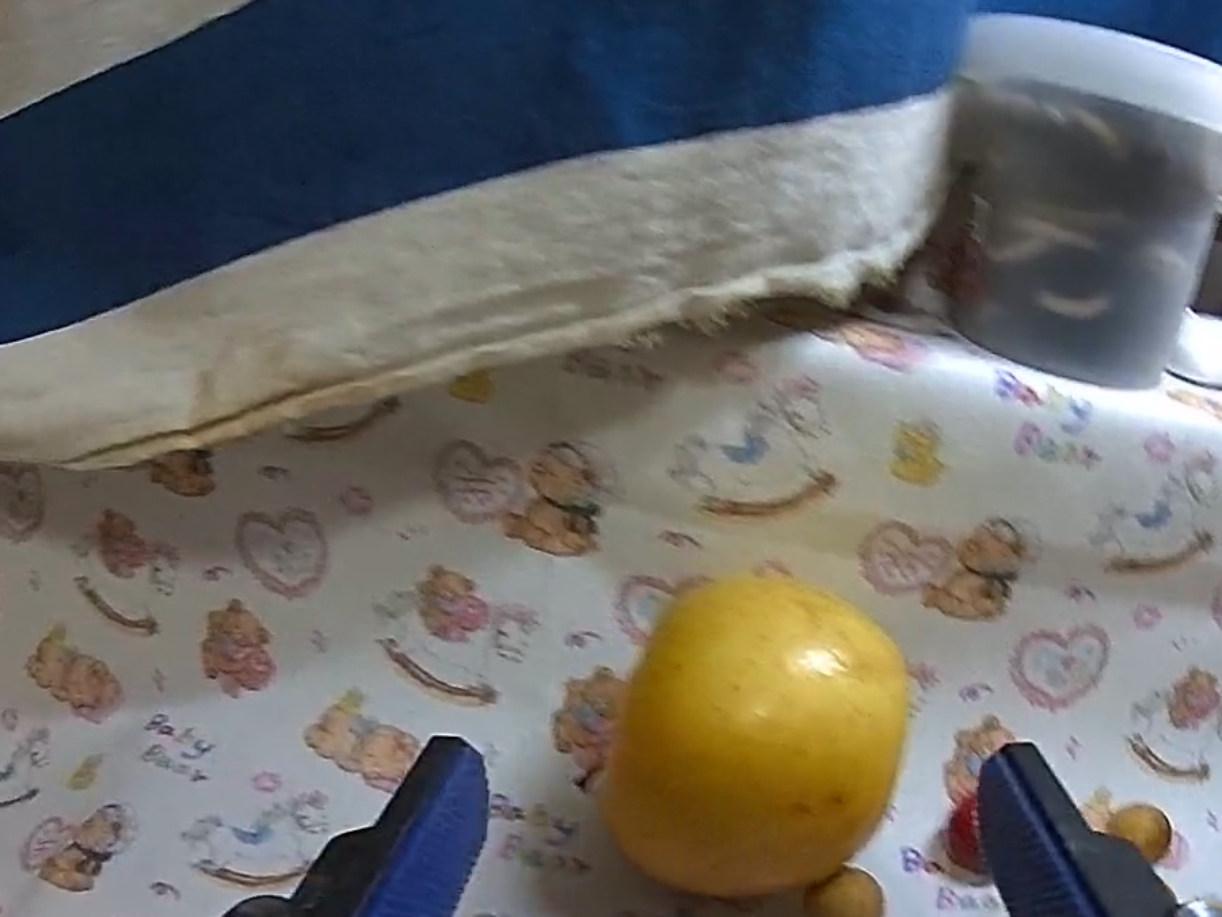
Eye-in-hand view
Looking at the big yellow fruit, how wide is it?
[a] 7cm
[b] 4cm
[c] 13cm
[a] 7cm
